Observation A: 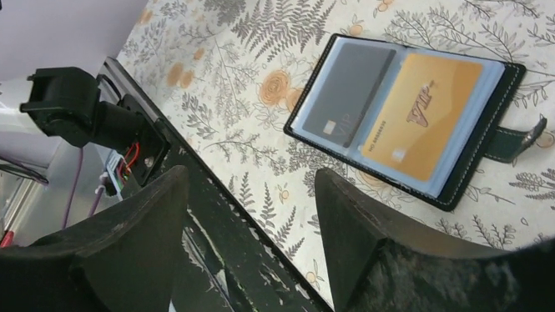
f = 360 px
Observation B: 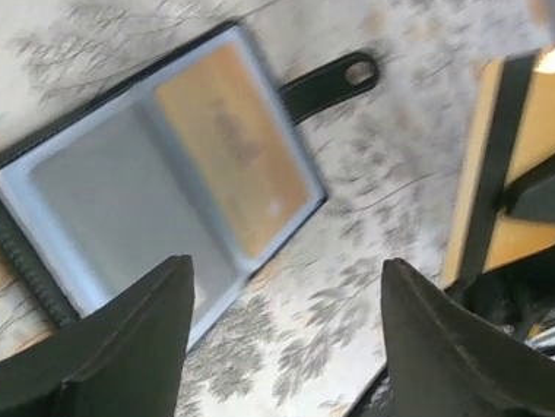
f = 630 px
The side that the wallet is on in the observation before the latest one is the right.
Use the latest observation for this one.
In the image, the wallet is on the left.
